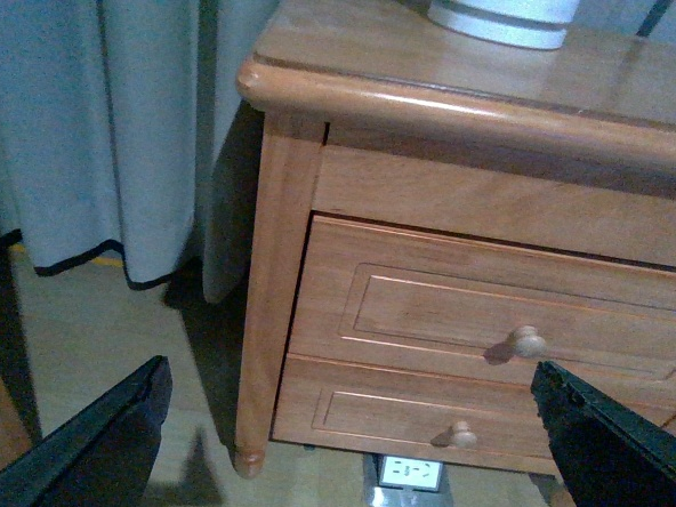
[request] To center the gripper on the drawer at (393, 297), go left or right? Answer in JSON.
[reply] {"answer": "right"}
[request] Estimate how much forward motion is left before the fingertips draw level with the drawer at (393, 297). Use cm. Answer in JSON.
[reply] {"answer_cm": 22.5}
